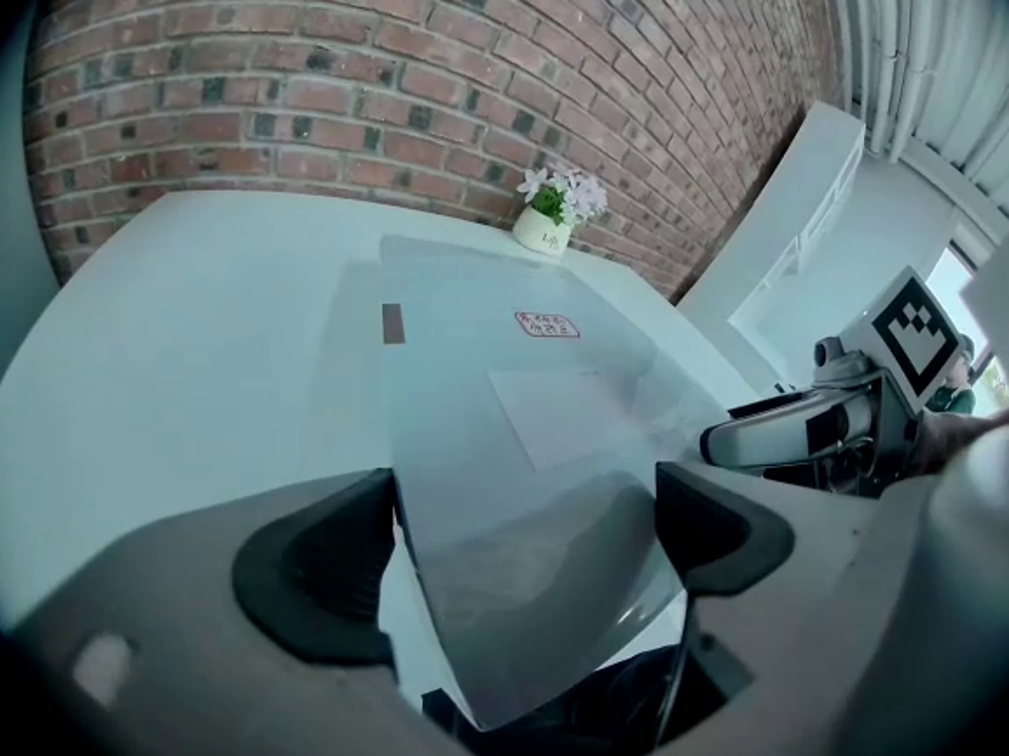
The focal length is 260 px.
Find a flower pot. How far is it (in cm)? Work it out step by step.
Position in the image: (536, 229)
Edges: (516, 220), (566, 246)
Apparent size = sqrt((566 - 516)^2 + (246 - 220)^2) = 56 px
Actual size: about 12.1 cm
Distance from the camera = focal length * actual size / apparent size = 260 * 12.1 / 56 = 56.2 cm
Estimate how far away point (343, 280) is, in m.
0.25
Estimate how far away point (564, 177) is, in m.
0.45
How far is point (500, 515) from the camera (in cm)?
6.5
